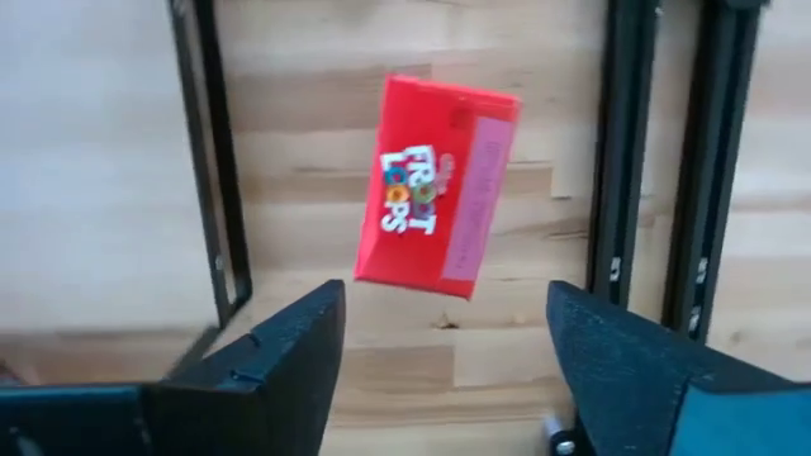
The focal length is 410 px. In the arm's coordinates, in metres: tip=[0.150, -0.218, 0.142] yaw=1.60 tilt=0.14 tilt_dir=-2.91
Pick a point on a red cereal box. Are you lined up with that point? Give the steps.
Red cereal box: at (446, 128)
Spot straight below the gripper: (447, 264)
Error right in the image ~ -0.002 m
Error up in the image ~ 0.044 m
Image right, in the arm's axes = (cos(yaw), sin(yaw)) = (cos(1.60), sin(1.60)) = (-0.029, 1.000)
Image up, in the arm's axes = (-sin(yaw), cos(yaw)) = (-1.000, -0.029)
Move = error right * image right + error up * image up = -0.002 * (-0.029, 1.000) + 0.044 * (-1.000, -0.029) = (-0.044, -0.003) m
New position = tip + move = (0.150, -0.218) + (-0.044, -0.003) = (0.106, -0.221) m
Distance to move = sqrt((-0.044)**2 + (-0.003)**2) = 0.044 m
Lined up (within 0.02 m)? 0.044 >= 0.02, so no
